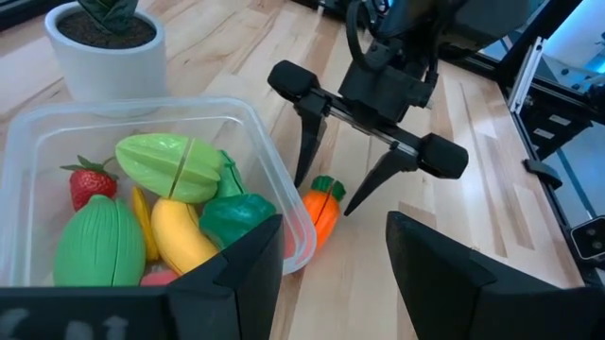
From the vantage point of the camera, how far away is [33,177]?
0.190 m

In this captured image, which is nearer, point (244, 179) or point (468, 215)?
point (244, 179)

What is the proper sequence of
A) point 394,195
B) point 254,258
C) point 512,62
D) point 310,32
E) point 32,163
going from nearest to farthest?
1. point 254,258
2. point 32,163
3. point 394,195
4. point 310,32
5. point 512,62

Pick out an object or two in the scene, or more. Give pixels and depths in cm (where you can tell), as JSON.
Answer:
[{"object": "carrot", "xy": [319, 213], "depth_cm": 26.5}, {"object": "clear tupperware", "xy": [269, 156]}]

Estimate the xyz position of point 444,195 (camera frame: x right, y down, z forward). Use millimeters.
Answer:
(172, 27, 376)

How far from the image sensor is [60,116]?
8.39 inches

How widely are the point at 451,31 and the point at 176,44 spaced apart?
35.9 cm

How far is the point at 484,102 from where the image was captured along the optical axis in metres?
0.581

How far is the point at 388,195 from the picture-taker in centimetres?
34.9

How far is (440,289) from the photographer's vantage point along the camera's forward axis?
0.071 metres

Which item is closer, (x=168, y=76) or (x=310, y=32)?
(x=168, y=76)

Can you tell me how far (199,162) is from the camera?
0.229m

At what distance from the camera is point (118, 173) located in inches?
10.35

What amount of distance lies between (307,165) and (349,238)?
8.1 cm

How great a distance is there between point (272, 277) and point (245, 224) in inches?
4.69

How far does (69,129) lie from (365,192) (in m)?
0.239

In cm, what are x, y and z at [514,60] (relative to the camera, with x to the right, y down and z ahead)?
(43.3, -23.2, 62.7)

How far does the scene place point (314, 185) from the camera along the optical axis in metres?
0.286
